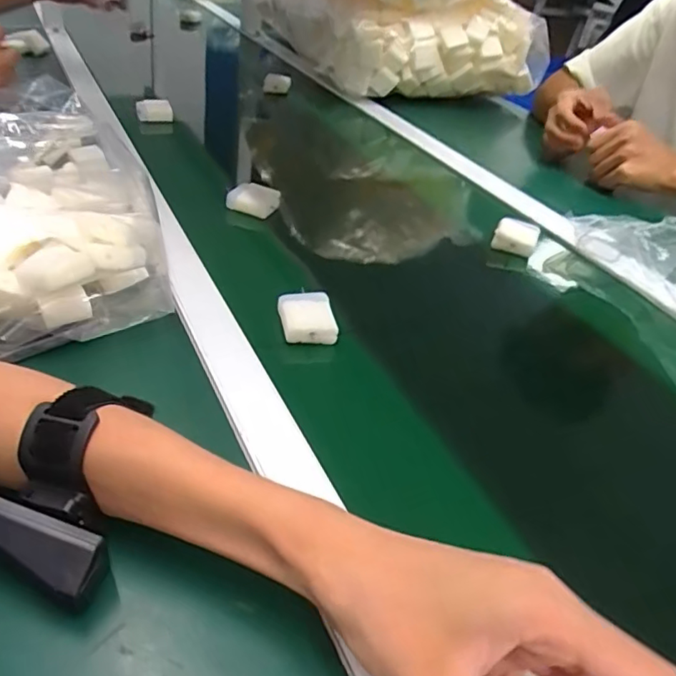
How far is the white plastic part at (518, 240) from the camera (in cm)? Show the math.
Opposite edges: (494, 230), (538, 243)
Real size: about 5.0 cm
Size in the image = sqrt((538 - 494)^2 + (243 - 230)^2) = 46 px
Focal length: about 560 px
Depth = focal length * real size / size in the image = 560 * 5.0 / 46 = 60.9 cm
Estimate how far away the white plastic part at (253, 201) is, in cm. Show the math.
Opposite edges: (228, 192), (278, 209)
Real size: about 5.9 cm
Size in the image = sqrt((278 - 228)^2 + (209 - 192)^2) = 53 px
Depth = focal length * real size / size in the image = 560 * 5.9 / 53 = 62.3 cm
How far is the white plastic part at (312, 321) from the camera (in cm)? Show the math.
Opposite edges: (279, 319), (335, 319)
Real size: about 4.6 cm
Size in the image = 335 - 279 = 56 px
Depth = focal length * real size / size in the image = 560 * 4.6 / 56 = 46.0 cm
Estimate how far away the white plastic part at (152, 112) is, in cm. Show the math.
Opposite edges: (136, 111), (173, 111)
Real size: about 5.6 cm
Size in the image = 173 - 136 = 37 px
Depth = focal length * real size / size in the image = 560 * 5.6 / 37 = 84.8 cm
